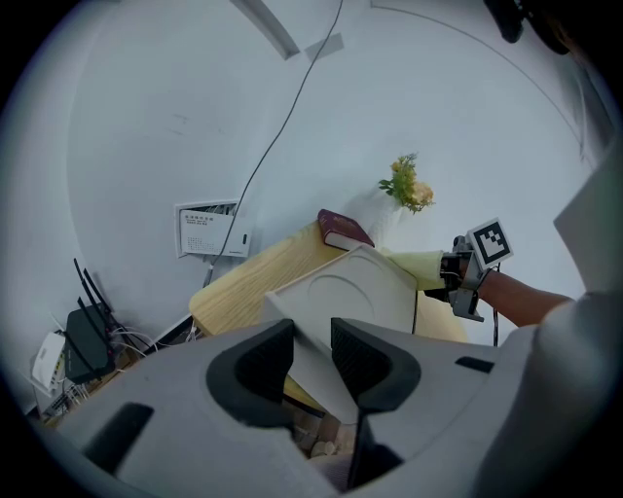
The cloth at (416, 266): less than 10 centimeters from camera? nope
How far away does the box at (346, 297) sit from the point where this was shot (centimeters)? 14.5 centimeters.
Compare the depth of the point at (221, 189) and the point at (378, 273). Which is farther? The point at (221, 189) is the farther one.
